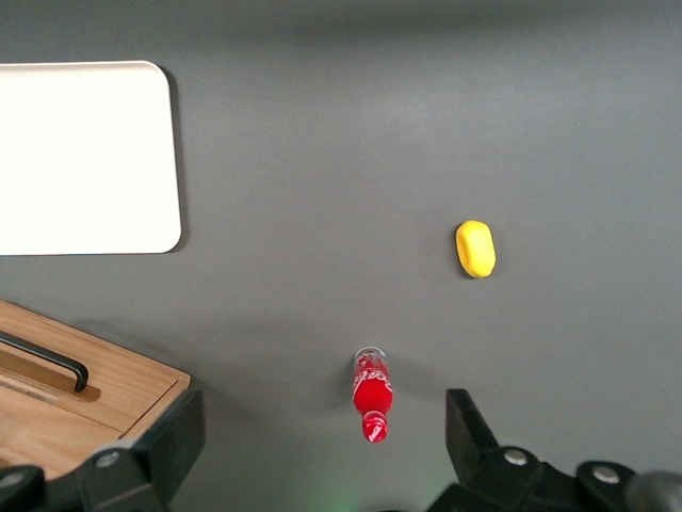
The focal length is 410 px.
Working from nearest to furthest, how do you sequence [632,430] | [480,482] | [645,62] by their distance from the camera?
[480,482]
[645,62]
[632,430]

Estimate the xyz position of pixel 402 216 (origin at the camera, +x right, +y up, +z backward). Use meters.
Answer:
(0.082, 0.059, -0.601)

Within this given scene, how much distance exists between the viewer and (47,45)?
0.567 metres

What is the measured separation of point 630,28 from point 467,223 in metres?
0.349

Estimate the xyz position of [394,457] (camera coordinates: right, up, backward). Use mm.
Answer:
(79, -323, -659)

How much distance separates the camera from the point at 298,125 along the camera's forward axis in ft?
1.909

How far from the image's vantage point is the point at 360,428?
0.651 m

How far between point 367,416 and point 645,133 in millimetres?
554

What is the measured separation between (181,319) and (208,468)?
25.3 centimetres

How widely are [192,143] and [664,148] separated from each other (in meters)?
0.679

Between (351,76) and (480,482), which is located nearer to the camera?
(480,482)

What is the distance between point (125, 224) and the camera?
602 millimetres

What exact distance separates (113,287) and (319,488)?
17.93 inches

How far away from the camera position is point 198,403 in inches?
5.77

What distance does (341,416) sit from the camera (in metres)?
0.648

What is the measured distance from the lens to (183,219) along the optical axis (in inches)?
23.68

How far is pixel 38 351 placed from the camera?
1.702 ft

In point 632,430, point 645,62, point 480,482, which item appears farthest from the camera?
point 632,430

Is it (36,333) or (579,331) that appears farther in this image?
(579,331)

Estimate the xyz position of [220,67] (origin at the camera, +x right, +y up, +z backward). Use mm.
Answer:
(-176, 264, -571)

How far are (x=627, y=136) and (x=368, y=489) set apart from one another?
0.670m

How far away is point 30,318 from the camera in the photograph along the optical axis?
0.603 m
